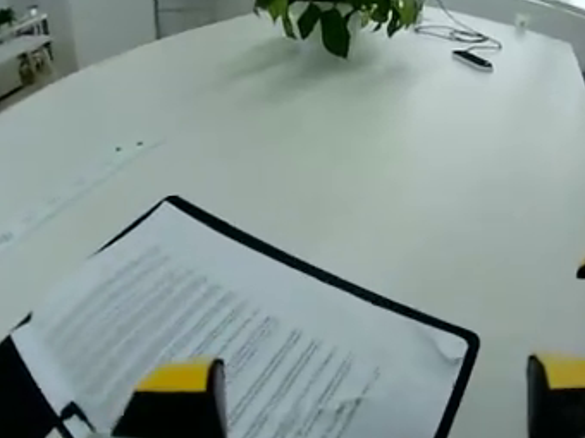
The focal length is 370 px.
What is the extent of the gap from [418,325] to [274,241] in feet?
0.47

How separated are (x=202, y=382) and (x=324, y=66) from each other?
0.69m

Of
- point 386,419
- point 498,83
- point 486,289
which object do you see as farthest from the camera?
point 498,83

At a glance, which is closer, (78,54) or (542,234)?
(542,234)

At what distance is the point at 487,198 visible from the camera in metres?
0.35

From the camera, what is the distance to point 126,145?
469 millimetres

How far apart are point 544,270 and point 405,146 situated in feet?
0.76

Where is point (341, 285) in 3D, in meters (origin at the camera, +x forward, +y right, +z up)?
(0.275, 0.037, -0.052)

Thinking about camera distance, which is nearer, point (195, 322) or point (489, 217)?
point (195, 322)

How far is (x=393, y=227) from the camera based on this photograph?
323 millimetres

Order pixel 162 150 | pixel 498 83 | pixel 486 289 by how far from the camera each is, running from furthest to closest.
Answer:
1. pixel 498 83
2. pixel 162 150
3. pixel 486 289

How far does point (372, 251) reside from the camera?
30.2cm

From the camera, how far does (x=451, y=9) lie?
180.1 cm

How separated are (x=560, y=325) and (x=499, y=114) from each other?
0.42 meters

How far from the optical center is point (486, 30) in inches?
44.44

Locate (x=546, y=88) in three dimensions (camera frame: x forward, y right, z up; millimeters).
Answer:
(634, 562, 298)

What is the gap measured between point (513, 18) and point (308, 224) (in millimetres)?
2151

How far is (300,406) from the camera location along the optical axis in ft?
0.64

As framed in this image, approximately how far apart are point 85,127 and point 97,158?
0.13 m

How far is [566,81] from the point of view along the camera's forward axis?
27.16 inches

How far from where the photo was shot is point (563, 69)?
0.79 meters

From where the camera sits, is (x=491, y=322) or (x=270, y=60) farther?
(x=270, y=60)

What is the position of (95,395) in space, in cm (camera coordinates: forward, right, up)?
(20.2, -14.3, -12.0)
